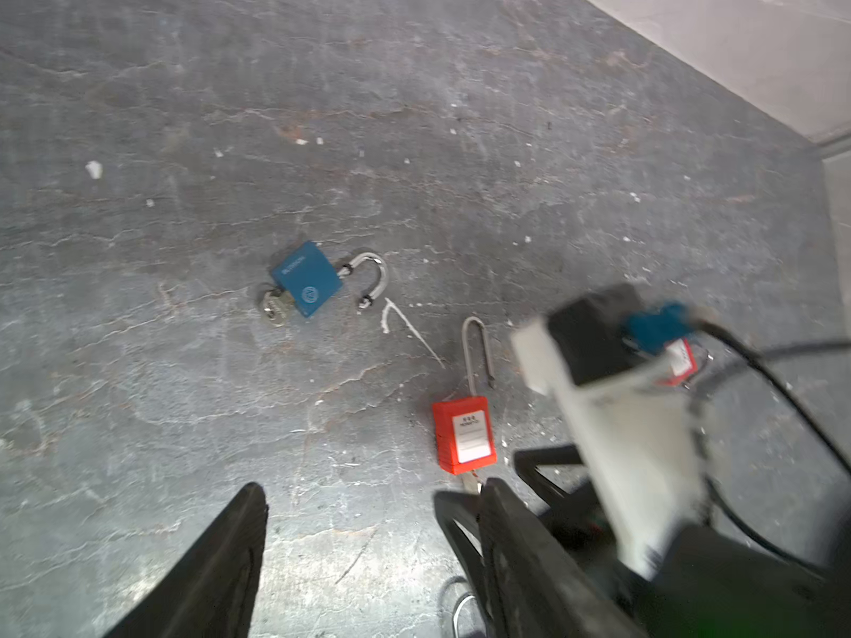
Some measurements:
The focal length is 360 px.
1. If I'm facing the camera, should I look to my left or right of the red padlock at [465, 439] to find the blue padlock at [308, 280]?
right
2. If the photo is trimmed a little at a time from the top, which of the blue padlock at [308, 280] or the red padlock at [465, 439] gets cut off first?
the blue padlock
